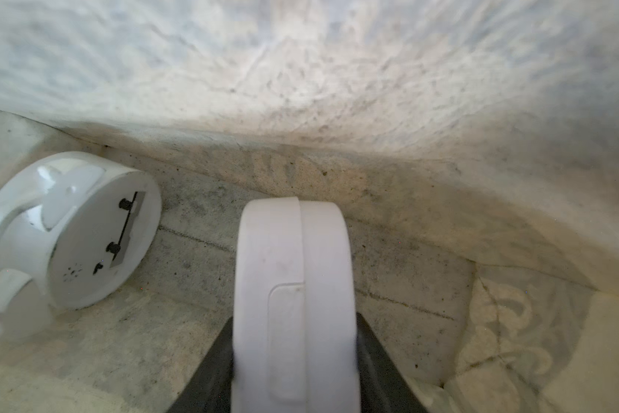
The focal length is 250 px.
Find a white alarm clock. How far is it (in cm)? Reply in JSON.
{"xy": [109, 230], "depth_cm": 16.3}
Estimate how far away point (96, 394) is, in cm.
12.1
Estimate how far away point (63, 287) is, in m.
0.14
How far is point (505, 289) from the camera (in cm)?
16.7
